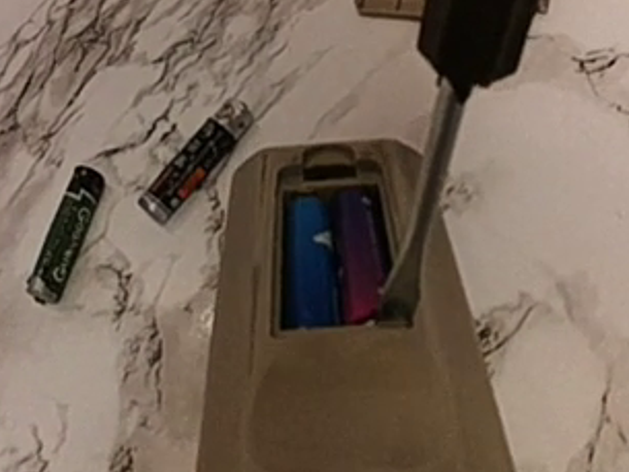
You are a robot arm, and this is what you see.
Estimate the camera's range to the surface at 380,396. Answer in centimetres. It's 10.1 centimetres away.
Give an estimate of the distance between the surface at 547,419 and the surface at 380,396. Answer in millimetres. It's about 67 millimetres.
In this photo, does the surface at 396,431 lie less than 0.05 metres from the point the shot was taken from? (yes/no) no
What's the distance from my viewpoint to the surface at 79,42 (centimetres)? 25.0 centimetres.
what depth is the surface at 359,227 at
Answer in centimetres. 14.2 centimetres or so.
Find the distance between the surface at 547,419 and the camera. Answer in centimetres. 14.9 centimetres from the camera.
